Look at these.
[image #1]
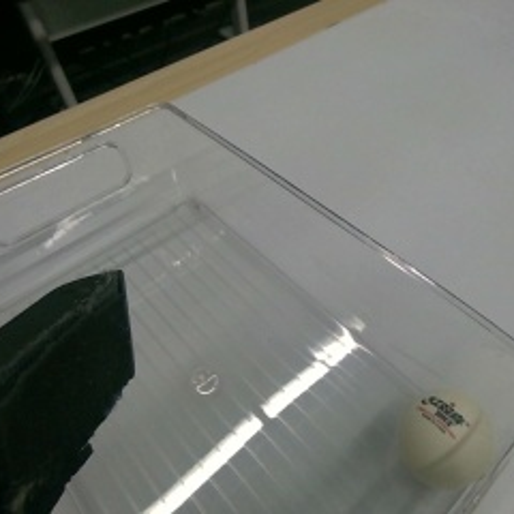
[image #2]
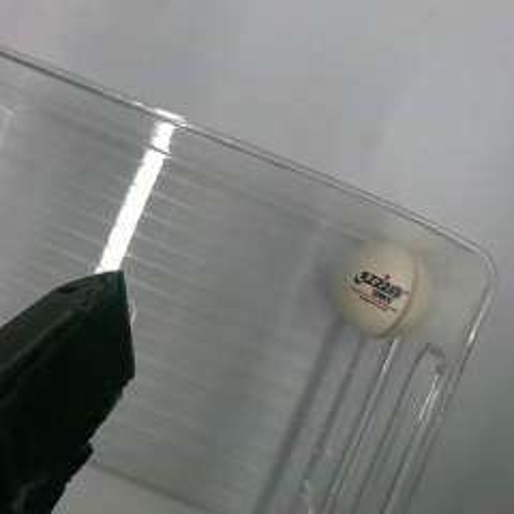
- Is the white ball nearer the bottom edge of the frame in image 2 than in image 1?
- no
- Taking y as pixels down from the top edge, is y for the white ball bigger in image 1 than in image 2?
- yes
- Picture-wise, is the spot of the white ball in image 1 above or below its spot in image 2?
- below
